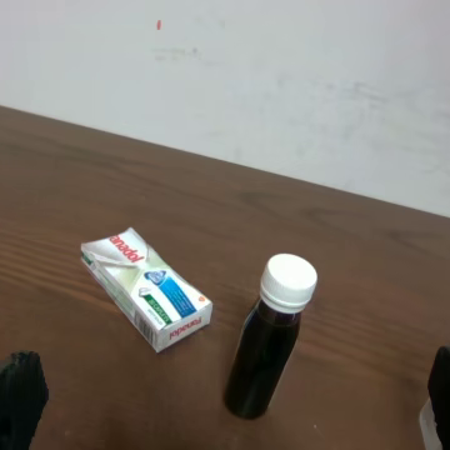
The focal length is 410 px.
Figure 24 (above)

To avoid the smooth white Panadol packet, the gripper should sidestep right.
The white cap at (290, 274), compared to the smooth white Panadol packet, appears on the right side in the image.
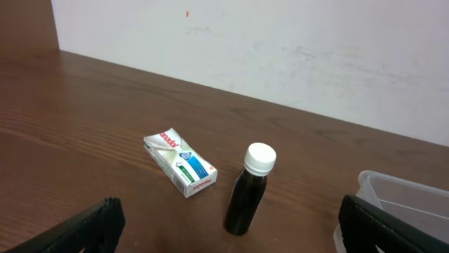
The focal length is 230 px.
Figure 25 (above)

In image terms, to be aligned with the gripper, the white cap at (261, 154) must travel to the left.
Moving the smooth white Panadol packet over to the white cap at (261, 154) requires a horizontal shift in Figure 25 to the right.
